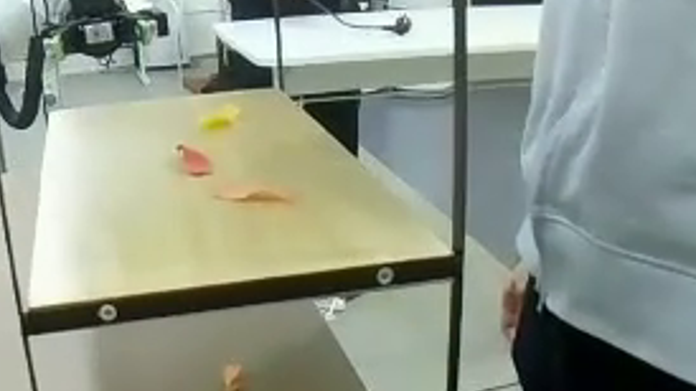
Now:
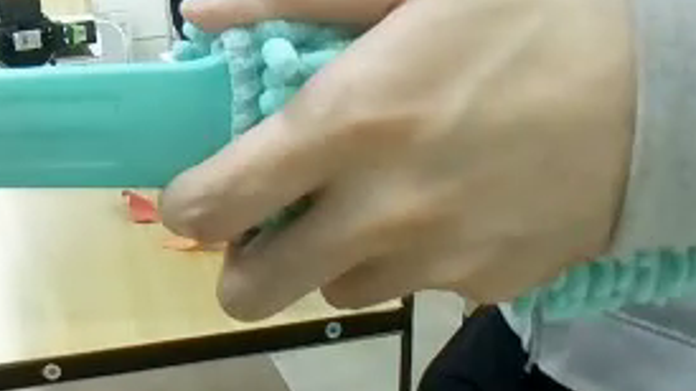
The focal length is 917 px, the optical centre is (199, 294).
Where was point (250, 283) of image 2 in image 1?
moved
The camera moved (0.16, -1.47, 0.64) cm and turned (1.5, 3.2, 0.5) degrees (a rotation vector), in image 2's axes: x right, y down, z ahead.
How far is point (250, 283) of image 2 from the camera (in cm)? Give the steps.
Match in image 1: it moved, so can't triangulate
Depth ~ 21.6 cm
